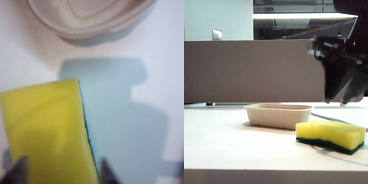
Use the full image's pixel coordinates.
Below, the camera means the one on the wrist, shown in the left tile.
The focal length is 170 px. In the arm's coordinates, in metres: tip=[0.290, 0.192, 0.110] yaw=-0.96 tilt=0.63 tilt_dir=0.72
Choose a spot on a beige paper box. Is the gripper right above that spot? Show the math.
Beige paper box: at (89, 18)
Where the gripper would land: (77, 134)
Gap right in the image ≈ 0.010 m
Gap up in the image ≈ 0.112 m
Image right, in the arm's axes = (cos(yaw), sin(yaw)) = (cos(-0.96), sin(-0.96)) = (0.574, -0.819)
Image up, in the arm's axes = (-sin(yaw), cos(yaw)) = (0.819, 0.574)
Move = gap right * image right + gap up * image up = 0.010 * (0.574, -0.819) + 0.112 * (0.819, 0.574) = (0.097, 0.056) m
Target = tip + move = (0.290, 0.192) + (0.097, 0.056) = (0.387, 0.248) m
Length of the move = sqrt(0.097^2 + 0.056^2) = 0.112 m
Lined up (within 0.02 m)? 0.112 >= 0.02, so no
